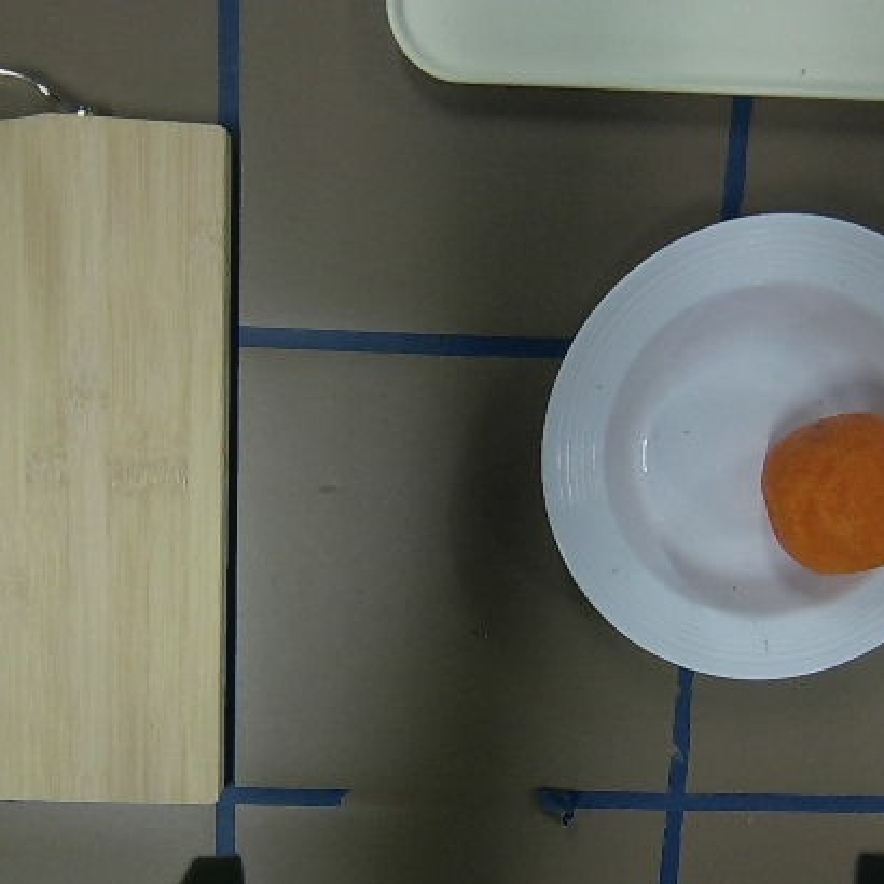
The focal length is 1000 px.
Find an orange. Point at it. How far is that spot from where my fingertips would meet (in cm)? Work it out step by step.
Where the fingertips would meet: at (540, 880), depth ≈ 16.0 cm
Orange: at (841, 479), depth ≈ 45.0 cm
Ahead = object depth - fingertip depth = 45.0 - 16.0 = 29.0 cm
Right of the fingertips ≈ 15.8 cm
Down from the fingertips ≈ -7.6 cm
Straight-line distance = sqrt(ahead^2 + right^2 + down^2) = sqrt(29.0^2 + 15.8^2 + (-7.6)^2) = 33.9 cm
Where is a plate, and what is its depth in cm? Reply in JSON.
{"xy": [766, 324], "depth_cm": 48.1}
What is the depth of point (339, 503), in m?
0.501
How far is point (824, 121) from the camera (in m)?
0.480
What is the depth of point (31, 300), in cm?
46.5
